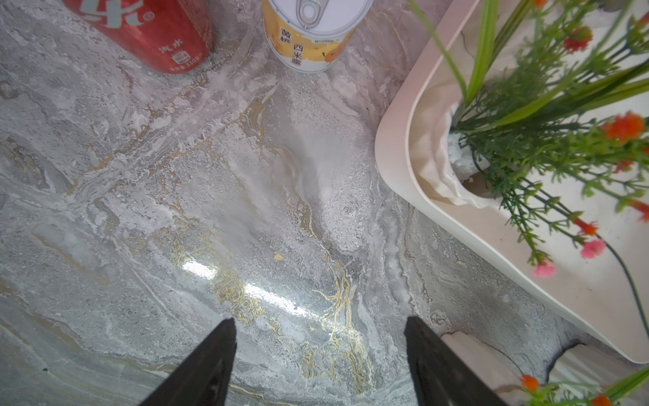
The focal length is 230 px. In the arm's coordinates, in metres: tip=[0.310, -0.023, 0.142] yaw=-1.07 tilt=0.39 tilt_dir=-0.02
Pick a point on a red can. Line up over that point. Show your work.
Red can: pixel (163, 30)
Spot straight below the gripper: (295, 236)
Offset right in the picture ≈ -0.076 m
Offset up in the picture ≈ 0.135 m
Picture right, in the arm's axes = (cos(yaw), sin(yaw)) = (cos(-1.07), sin(-1.07)) = (0.480, -0.877)
Picture up, in the arm's axes = (-sin(yaw), cos(yaw)) = (0.877, 0.480)
Move = offset right × picture right + offset up × picture up = -0.076 × (0.480, -0.877) + 0.135 × (0.877, 0.480) = (0.082, 0.131) m
Target = tip + move = (0.310, -0.023) + (0.082, 0.131) = (0.392, 0.108) m
Distance to move = √(0.082² + 0.131²) = 0.155 m
Lined up before the move (within 0.02 m)? 0.155 ≥ 0.02, so no
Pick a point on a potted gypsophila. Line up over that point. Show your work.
Potted gypsophila: pixel (524, 130)
Spot straight below the gripper: (295, 236)
Offset right in the picture ≈ 0.109 m
Offset up in the picture ≈ 0.080 m
Picture right, in the arm's axes = (cos(yaw), sin(yaw)) = (cos(-1.07), sin(-1.07)) = (0.480, -0.877)
Picture up, in the arm's axes = (-sin(yaw), cos(yaw)) = (0.877, 0.480)
Move = offset right × picture right + offset up × picture up = 0.109 × (0.480, -0.877) + 0.080 × (0.877, 0.480) = (0.122, -0.057) m
Target = tip + move = (0.310, -0.023) + (0.122, -0.057) = (0.432, -0.080) m
Distance to move = √(0.122² + (-0.057)²) = 0.135 m
Lined up before the move (within 0.02 m)? 0.135 ≥ 0.02, so no
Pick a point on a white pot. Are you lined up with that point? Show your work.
White pot: pixel (586, 292)
Spot straight below the gripper: (295, 236)
Offset right in the picture ≈ 0.365 m
Offset up in the picture ≈ -0.088 m
Picture right, in the arm's axes = (cos(yaw), sin(yaw)) = (cos(-1.07), sin(-1.07)) = (0.480, -0.877)
Picture up, in the arm's axes = (-sin(yaw), cos(yaw)) = (0.877, 0.480)
Move = offset right × picture right + offset up × picture up = 0.365 × (0.480, -0.877) + (-0.088) × (0.877, 0.480) = (0.098, -0.362) m
Target = tip + move = (0.310, -0.023) + (0.098, -0.362) = (0.408, -0.385) m
Distance to move = √(0.098² + (-0.362)²) = 0.375 m
Lined up (within 0.02 m)? 0.375 ≥ 0.02, so no
